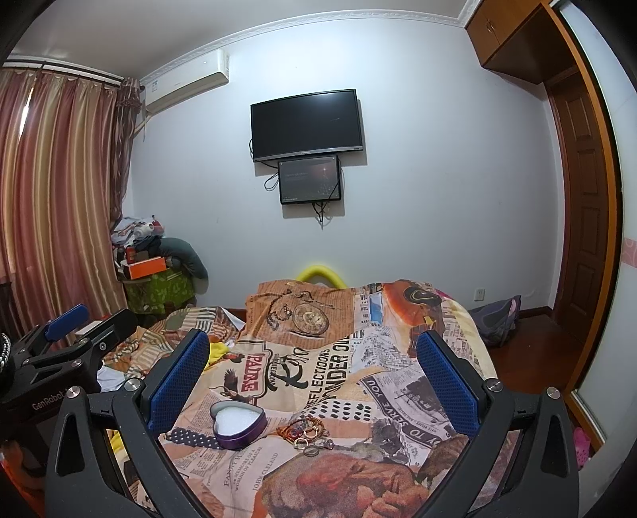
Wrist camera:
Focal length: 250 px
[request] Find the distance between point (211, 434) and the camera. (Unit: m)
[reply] It's about 0.33 m away.
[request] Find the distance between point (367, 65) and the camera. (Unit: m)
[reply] It's about 1.30 m away.
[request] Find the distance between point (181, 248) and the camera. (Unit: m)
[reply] It's about 1.65 m away.
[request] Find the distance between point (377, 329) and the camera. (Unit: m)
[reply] It's about 0.68 m away.
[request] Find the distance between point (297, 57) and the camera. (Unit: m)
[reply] It's about 1.36 m away.
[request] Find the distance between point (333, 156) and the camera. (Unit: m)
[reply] It's about 1.45 m away.
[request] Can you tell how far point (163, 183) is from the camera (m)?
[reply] About 1.79 m from the camera.
